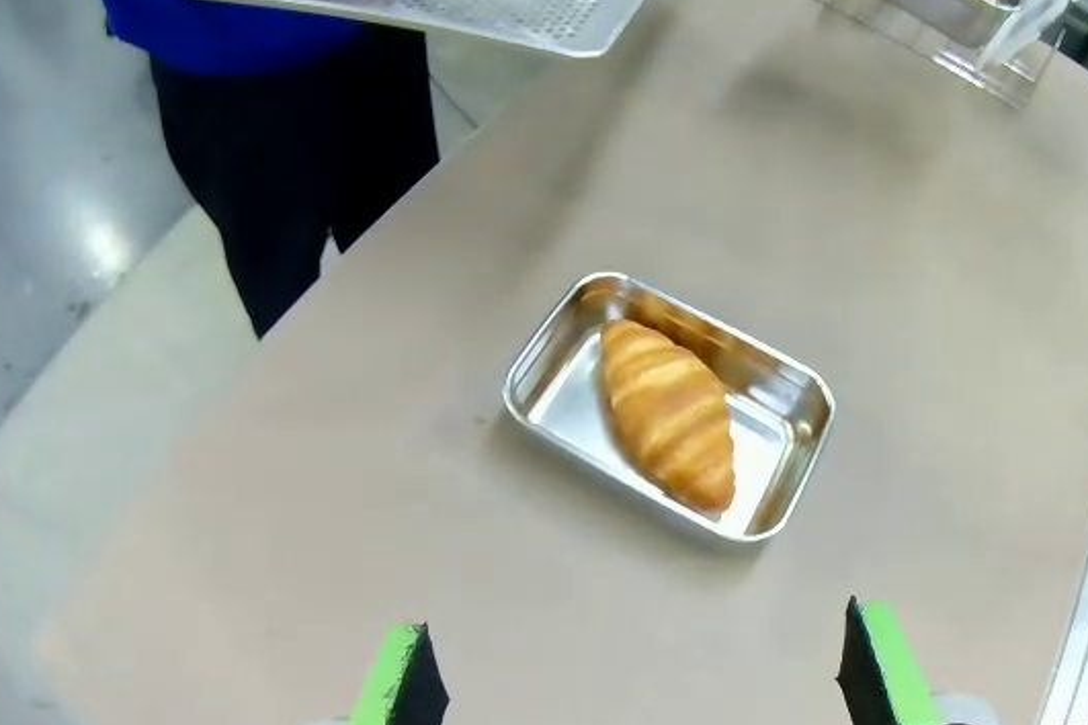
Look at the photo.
How broad is the croissant at pixel [668, 412], in centimeters? Number only.
Answer: 7.3
How far away from the viewer does the croissant at pixel [668, 412] sit, in centimeters? Number only.
Answer: 45.0
What's the span of the croissant at pixel [668, 412] along its longest direction, in centimeters? Number only.
Answer: 11.1
